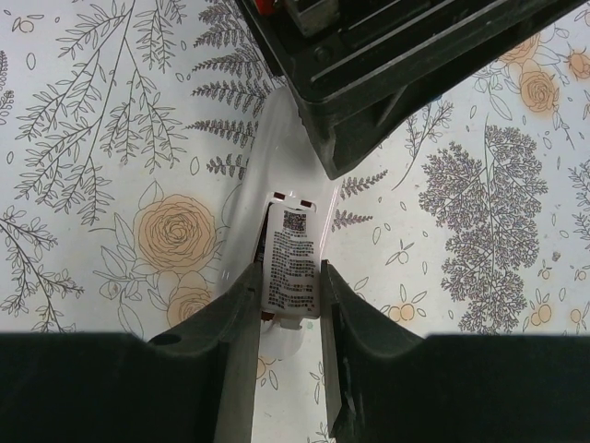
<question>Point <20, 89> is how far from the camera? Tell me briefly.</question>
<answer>The depth of point <20, 89> is 17.0 cm.</answer>
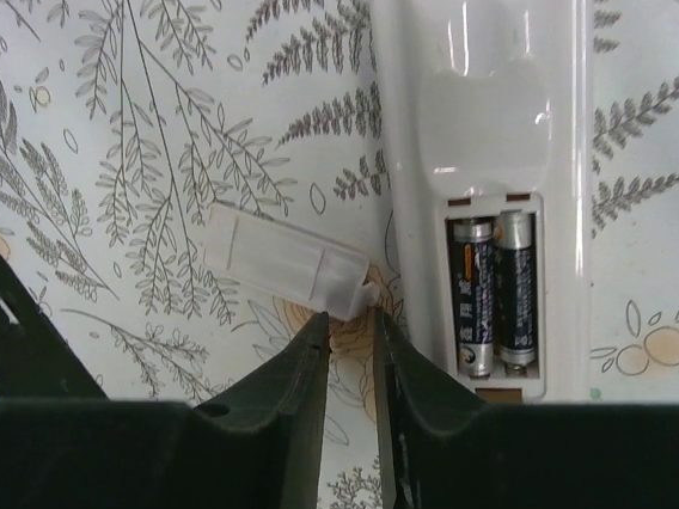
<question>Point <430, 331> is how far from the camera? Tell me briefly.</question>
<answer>The depth of point <430, 331> is 12.8 cm.</answer>
